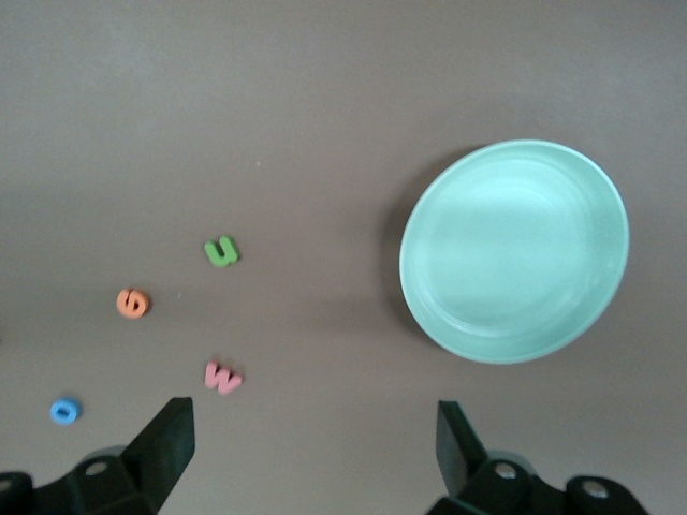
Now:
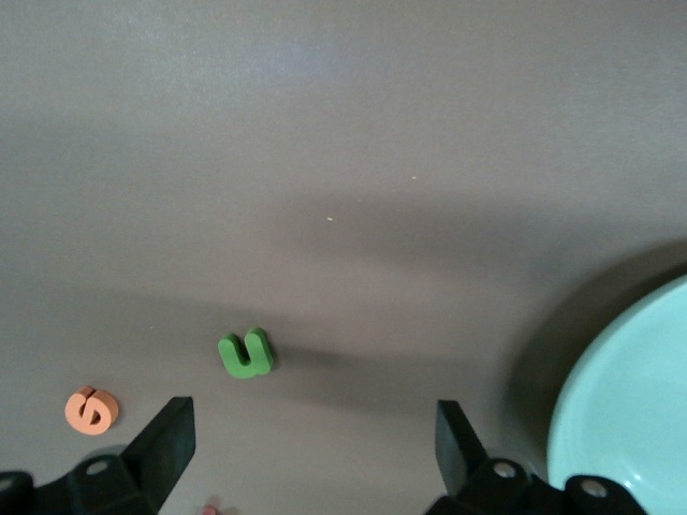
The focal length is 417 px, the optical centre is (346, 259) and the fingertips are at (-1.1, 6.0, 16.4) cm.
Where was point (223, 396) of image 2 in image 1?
[212, 281]
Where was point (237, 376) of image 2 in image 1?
[218, 265]
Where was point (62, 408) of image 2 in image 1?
[114, 304]
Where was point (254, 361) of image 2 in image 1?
[227, 253]
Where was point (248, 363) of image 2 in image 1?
[224, 255]
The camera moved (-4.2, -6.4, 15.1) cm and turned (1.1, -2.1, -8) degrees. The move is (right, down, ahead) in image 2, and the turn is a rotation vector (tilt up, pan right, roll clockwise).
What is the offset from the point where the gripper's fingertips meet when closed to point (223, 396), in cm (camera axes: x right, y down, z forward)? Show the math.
Match in image 1: (212, 281)
Lens distortion: small
Corrected for the turn = (212, 281) rotated by (-1.1, 2.1, 8) degrees = (226, 271)
Parallax in y = 271 - 396 = -125 px
Pixels from centre = 271 - 259 = 12 px
Depth = (focal length * move down - pixels from centre * move ahead) / parallax = (417 * (-6.4) - 12 * 15.1) / (-125) = (-2668.8 - 181.2) / (-125) = -2850 / (-125) = 22.8 cm
Right of the camera = (x - centre x) * depth / focal length = (223 - 346) * 22.8 / 417 = -6.7 cm
Down from the camera = (y - centre y) * depth / focal length = (396 - 259) * 22.8 / 417 = 7.5 cm
Offset = (right, down, depth) - fingertips = (-6.7, 7.5, 22.8) - (-1.1, 6.0, 16.4) = (-5.6, 1.5, 6.4) cm
Between the fingers? no
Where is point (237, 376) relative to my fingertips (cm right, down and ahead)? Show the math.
Match in image 1: (218, 265)
Lens distortion: small
Corrected for the turn = (218, 265) rotated by (-1.1, 2.1, 8) degrees = (234, 256)
Parallax in y = 256 - 376 = -120 px
Pixels from centre = 256 - 259 = -3 px
Depth = (focal length * move down - pixels from centre * move ahead) / parallax = (417 * (-6.4) - (-3) * 15.1) / (-120) = (-2668.8 - (-45.3)) / (-120) = -2623.5 / (-120) = 21.9 cm
Right of the camera = (x - centre x) * depth / focal length = (237 - 346) * 21.9 / 417 = -5.7 cm
Down from the camera = (y - centre y) * depth / focal length = (376 - 259) * 21.9 / 417 = 6.1 cm
Offset = (right, down, depth) - fingertips = (-5.7, 6.1, 21.9) - (-1.1, 6.0, 16.4) = (-4.6, 0.1, 5.5) cm
Between the fingers? no
